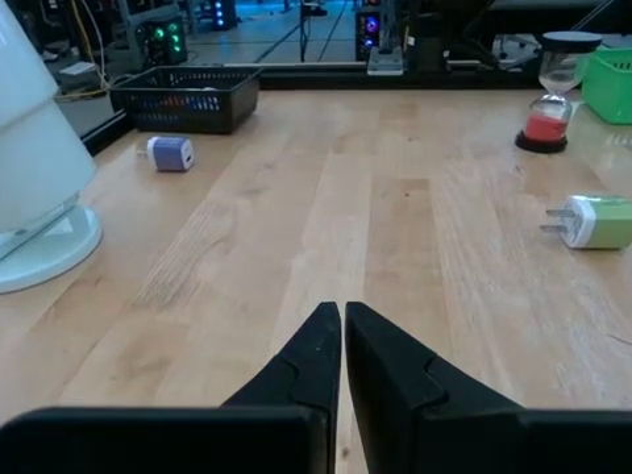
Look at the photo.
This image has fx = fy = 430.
<question>how much up/down does the arm need to go, in the gripper frame, to face the black slatted basket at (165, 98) straight on
I need it in cm.</question>
<answer>up by 4.4</answer>
<question>Find the depth of the green-and-white plug block. I need it in cm. Leave out the unit.</question>
<answer>25.4</answer>
<question>How far left/right must the TCP travel to sit in line with the black slatted basket (cm)?</question>
<answer>left by 16.0</answer>
<question>Gripper needs to go left or right to reach the green-and-white plug block?</question>
<answer>right</answer>
<question>How much reach is still needed along the approach axis to get level with the black slatted basket (cm)? Leave out the unit.</question>
<answer>40.3</answer>
